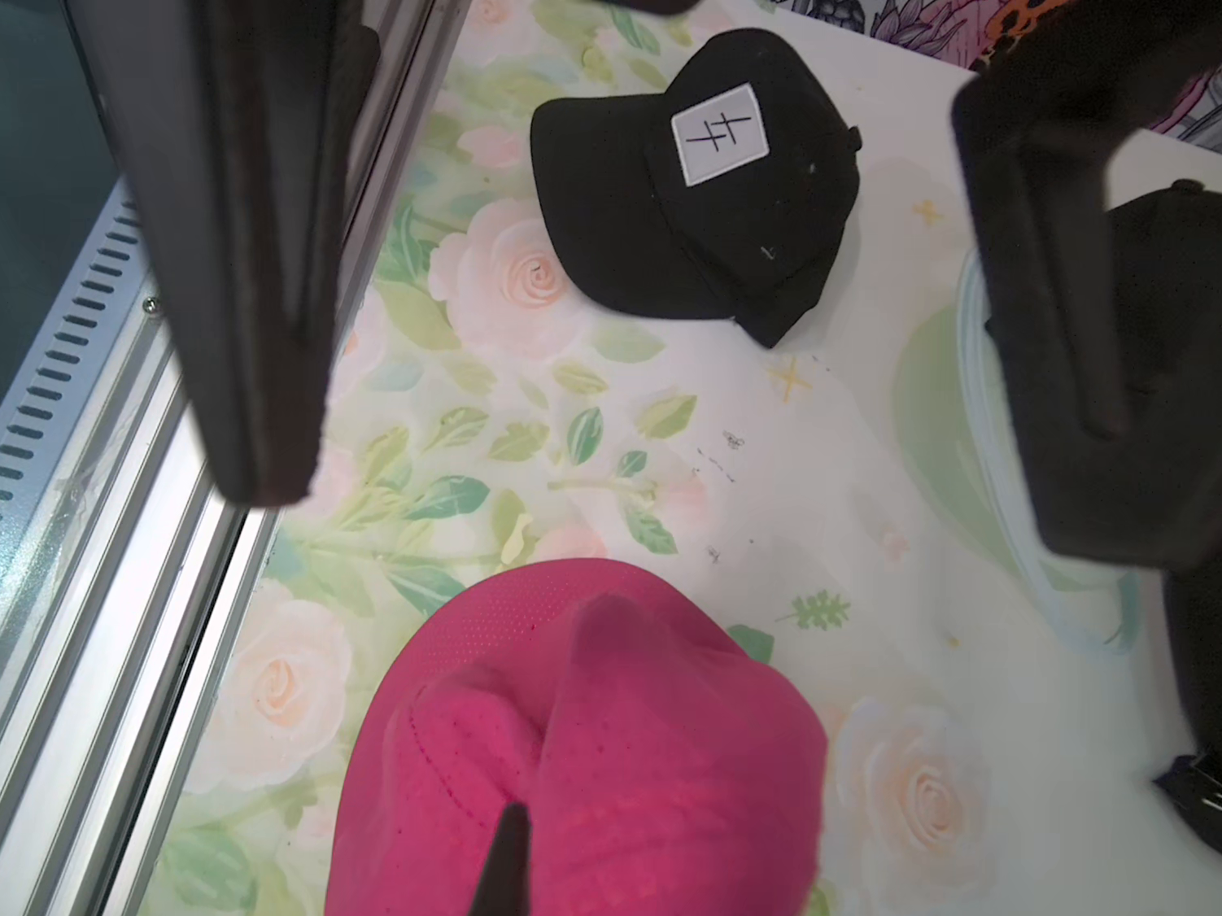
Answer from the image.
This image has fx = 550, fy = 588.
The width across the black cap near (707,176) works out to 19.8 cm.
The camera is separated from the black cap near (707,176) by 33.1 cm.
